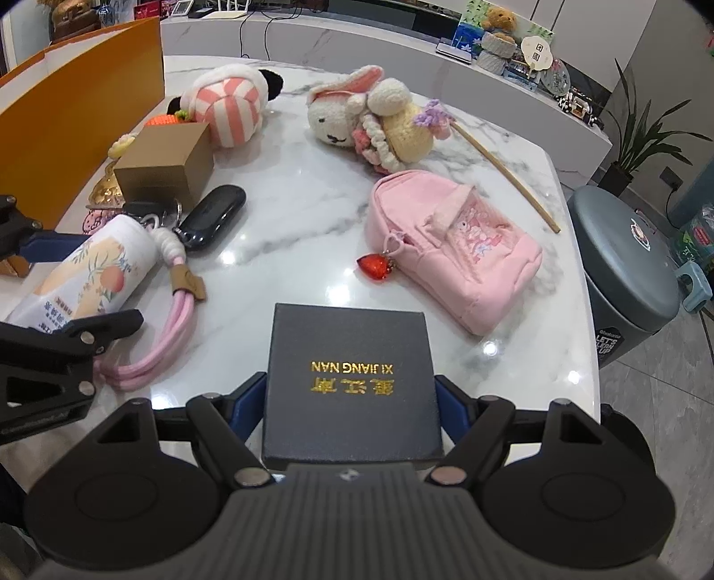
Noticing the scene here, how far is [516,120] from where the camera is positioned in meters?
1.070

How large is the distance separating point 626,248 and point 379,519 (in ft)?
1.496

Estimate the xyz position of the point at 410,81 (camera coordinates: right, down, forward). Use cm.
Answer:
(22.7, -85.8, 109.0)

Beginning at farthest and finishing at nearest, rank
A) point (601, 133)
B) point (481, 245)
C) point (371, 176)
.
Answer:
point (601, 133), point (371, 176), point (481, 245)

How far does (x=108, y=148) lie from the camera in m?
0.238

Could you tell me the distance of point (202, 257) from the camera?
0.200 meters

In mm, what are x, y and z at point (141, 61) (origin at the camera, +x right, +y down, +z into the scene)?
(-226, -256, 233)

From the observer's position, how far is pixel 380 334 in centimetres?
13.9

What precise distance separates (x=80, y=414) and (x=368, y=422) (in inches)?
4.74

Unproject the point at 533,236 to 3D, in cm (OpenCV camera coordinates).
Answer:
(16.8, -6.0, 27.4)

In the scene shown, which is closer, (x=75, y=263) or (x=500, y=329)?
(x=75, y=263)

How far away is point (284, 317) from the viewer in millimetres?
136

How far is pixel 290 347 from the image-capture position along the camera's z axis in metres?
0.129

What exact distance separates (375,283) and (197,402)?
0.475ft

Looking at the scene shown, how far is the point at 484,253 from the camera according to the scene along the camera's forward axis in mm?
196

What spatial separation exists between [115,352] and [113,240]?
0.209 ft

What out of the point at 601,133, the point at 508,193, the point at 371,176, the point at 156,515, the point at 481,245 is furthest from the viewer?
the point at 601,133

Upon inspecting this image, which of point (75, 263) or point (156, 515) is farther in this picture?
point (75, 263)

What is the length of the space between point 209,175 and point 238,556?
26.0 centimetres

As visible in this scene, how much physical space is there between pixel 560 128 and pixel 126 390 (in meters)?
1.488

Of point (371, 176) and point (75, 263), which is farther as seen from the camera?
point (371, 176)

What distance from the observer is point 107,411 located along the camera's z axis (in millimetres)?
137

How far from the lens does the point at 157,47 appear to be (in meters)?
0.250
